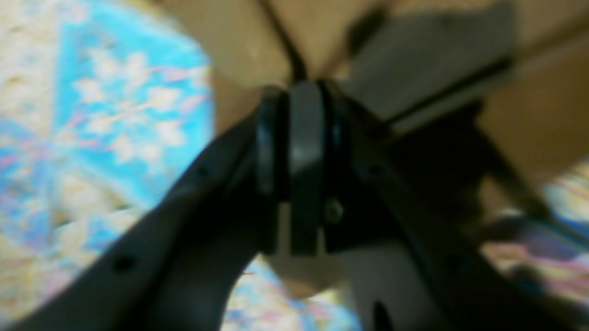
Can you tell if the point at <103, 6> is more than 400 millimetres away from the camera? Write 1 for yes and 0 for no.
0
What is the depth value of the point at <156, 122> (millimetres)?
Estimated at 202 millimetres.
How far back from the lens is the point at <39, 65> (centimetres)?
Depth: 21.1 centimetres.
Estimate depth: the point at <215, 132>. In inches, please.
The depth is 7.6 inches.
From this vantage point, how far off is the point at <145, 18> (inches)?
It's 7.1 inches away.
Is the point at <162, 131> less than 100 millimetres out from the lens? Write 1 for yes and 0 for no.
0
